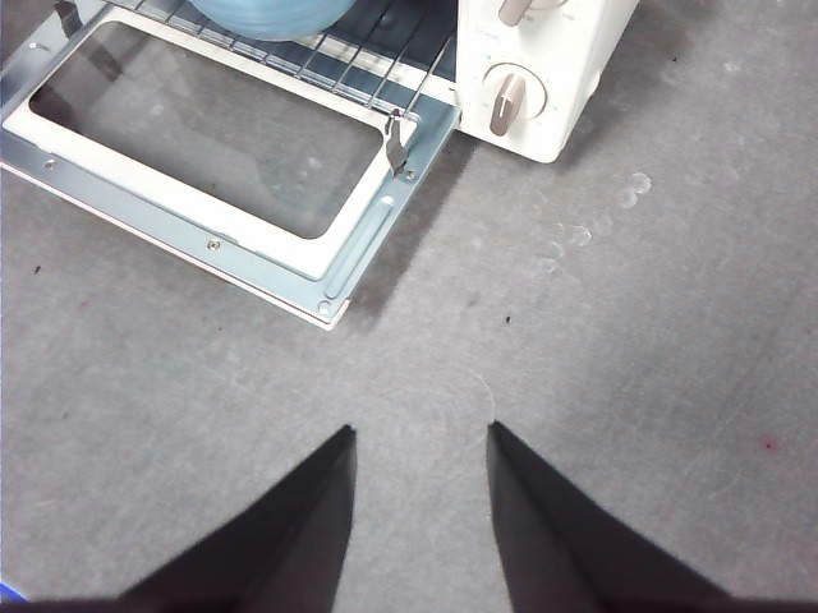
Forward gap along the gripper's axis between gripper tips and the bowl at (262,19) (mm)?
227 mm.
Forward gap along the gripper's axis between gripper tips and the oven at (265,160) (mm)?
305 mm.
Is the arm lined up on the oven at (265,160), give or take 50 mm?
no
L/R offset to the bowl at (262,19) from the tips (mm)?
Estimate: 81 mm left.
